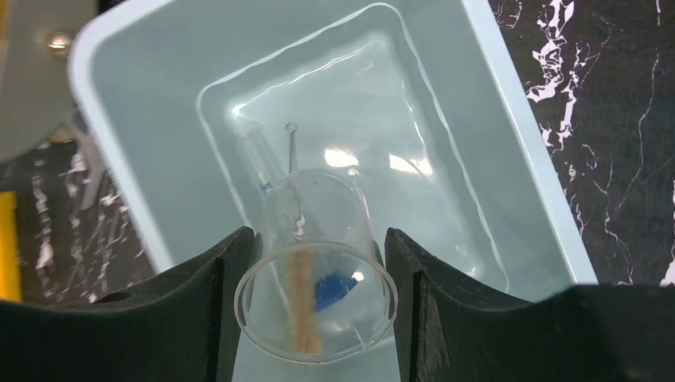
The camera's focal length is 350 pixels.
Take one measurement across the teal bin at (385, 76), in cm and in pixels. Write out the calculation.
True span ≈ 23.2 cm
Edge pixels: (101, 150), (546, 150)
Span in the image = 546 − 101 = 445 px
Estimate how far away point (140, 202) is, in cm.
18.9
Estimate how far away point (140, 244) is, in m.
0.351
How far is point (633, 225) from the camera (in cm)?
29.8
